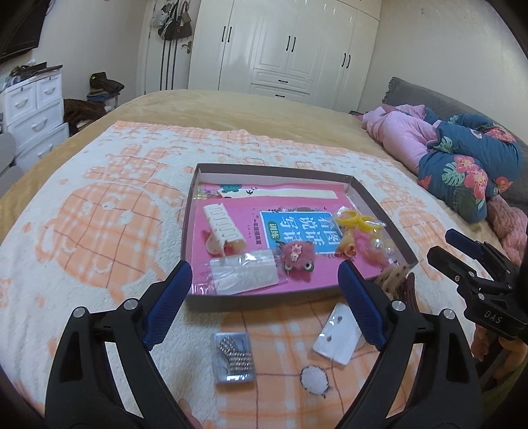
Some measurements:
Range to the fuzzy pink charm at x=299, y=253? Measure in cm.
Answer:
Around 21.4 cm.
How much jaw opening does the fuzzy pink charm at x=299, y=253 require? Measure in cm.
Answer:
I'd estimate 3.6 cm.
